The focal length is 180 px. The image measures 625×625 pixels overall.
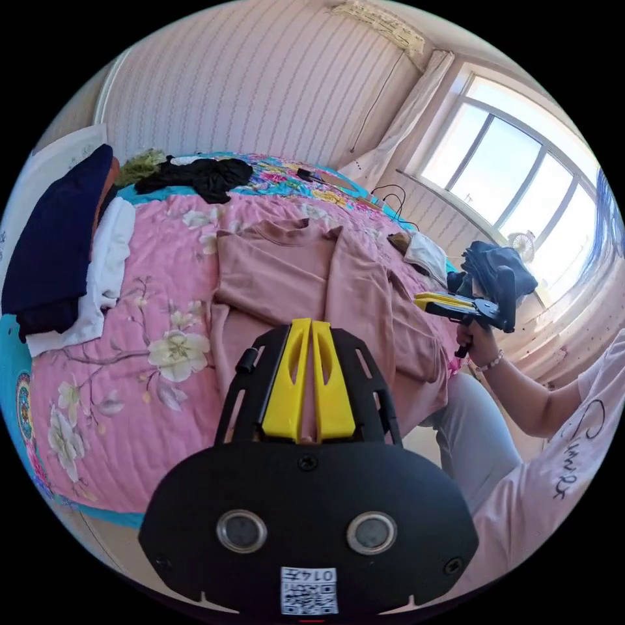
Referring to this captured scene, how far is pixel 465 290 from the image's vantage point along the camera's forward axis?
0.567m

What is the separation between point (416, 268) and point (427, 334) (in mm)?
350

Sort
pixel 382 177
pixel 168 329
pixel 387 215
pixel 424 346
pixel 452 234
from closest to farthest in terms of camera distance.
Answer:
pixel 168 329
pixel 424 346
pixel 387 215
pixel 452 234
pixel 382 177

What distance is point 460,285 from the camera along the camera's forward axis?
60.6cm

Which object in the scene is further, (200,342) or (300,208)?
(300,208)

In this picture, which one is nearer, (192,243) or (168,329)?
(168,329)

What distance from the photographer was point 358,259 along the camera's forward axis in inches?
18.91

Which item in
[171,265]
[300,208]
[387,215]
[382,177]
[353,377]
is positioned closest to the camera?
[353,377]

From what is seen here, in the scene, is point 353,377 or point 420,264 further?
point 420,264

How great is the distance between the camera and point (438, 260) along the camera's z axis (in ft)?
2.252

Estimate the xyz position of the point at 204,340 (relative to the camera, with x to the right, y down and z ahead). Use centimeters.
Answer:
(-16.0, 2.9, 23.9)

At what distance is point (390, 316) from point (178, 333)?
0.388m

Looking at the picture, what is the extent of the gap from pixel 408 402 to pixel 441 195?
1.830 meters

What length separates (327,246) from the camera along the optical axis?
1.582ft

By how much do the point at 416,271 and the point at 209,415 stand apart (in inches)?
29.38

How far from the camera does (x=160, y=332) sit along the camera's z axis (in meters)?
0.215

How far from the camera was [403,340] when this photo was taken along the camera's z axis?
14.56 inches

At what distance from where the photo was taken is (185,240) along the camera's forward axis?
1.111 ft

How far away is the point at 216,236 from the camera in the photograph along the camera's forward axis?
1.206 feet

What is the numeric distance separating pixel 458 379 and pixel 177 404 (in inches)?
25.07

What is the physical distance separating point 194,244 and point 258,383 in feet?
1.365

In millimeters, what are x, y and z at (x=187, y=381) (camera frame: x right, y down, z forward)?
(-168, 82, 201)

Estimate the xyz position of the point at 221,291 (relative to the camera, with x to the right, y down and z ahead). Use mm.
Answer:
(-150, -46, 272)
